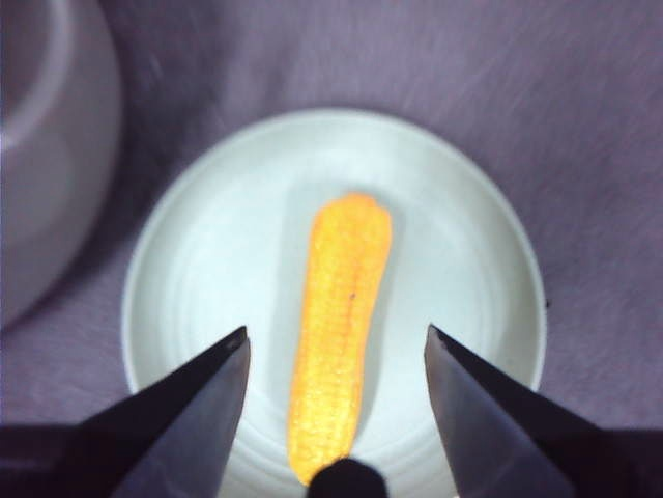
[INFO] distance camera to point (396, 92) (cm): 26.5
[INFO] point (335, 84) observed depth (cm): 26.6
[INFO] line length point (509, 82) to the plate located at (456, 240) (cm): 9.8
[INFO] distance point (227, 83) to point (277, 306) (cm): 12.9
[INFO] range to the plate located at (456, 240) (cm): 24.7
[INFO] point (17, 178) ↔ point (390, 199) distance (cm): 16.5
[INFO] farther from viewpoint point (17, 178) vs point (227, 83): point (227, 83)
[INFO] point (390, 199) depth value (cm): 25.1
